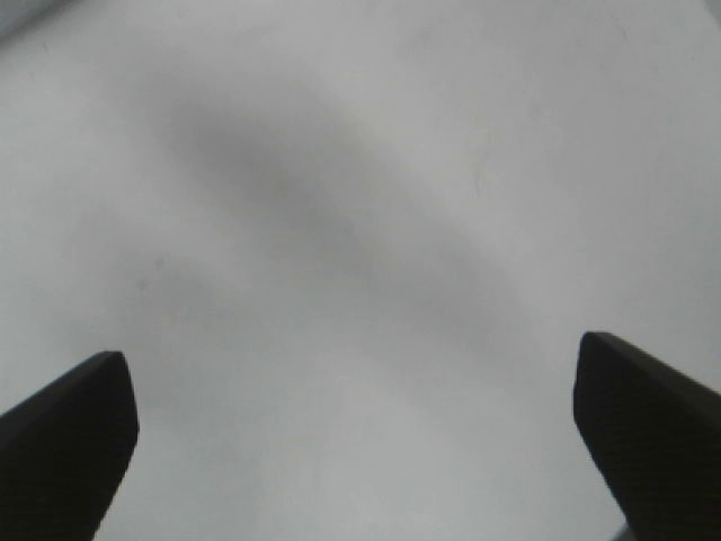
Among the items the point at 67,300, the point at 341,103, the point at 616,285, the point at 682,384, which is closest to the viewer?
the point at 682,384

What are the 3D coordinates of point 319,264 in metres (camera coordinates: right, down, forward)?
(-0.015, 0.007, 0.215)

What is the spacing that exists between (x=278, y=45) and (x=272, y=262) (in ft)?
0.274

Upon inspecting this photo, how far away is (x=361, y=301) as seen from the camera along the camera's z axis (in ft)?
0.716

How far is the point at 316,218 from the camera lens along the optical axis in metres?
0.216

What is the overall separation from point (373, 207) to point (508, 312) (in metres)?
0.071

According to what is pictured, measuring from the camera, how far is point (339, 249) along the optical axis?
21.7cm

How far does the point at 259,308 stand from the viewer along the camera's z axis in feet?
0.685

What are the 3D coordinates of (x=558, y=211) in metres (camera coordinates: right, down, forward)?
(0.085, -0.015, 0.237)

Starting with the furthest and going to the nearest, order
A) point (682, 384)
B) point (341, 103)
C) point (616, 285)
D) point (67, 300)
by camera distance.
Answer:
point (616, 285) > point (341, 103) > point (67, 300) > point (682, 384)

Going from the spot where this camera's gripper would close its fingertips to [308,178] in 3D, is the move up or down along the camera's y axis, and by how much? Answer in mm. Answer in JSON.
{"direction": "up", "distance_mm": 58}

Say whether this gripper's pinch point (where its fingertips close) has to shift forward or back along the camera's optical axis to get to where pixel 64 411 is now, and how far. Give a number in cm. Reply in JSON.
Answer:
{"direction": "back", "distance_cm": 2.6}

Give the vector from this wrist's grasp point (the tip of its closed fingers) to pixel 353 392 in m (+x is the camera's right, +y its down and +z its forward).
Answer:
(-0.002, 0.025, 0.095)

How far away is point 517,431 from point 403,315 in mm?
68

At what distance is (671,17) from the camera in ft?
0.821

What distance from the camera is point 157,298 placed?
20.2 centimetres

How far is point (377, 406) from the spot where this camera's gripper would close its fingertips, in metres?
0.102

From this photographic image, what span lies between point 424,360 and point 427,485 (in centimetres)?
4.8

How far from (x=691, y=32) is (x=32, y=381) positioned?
304mm

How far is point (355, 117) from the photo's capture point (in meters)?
0.220

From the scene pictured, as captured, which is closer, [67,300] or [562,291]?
[67,300]

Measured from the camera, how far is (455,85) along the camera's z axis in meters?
0.229

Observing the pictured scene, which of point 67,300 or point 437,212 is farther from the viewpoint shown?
point 437,212

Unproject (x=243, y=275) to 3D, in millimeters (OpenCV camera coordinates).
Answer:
(-43, 11, 208)

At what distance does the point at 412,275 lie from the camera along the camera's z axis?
22.3 centimetres

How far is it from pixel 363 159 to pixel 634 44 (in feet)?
0.437
